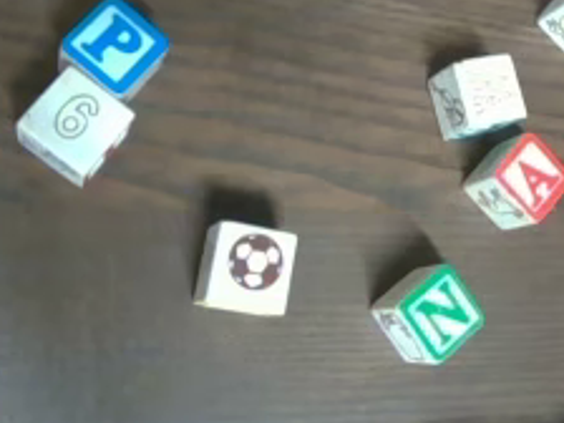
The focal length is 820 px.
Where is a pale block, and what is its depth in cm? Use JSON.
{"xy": [250, 253], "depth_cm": 30.5}
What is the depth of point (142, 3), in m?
0.35
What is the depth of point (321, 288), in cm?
34.2
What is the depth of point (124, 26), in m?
0.31
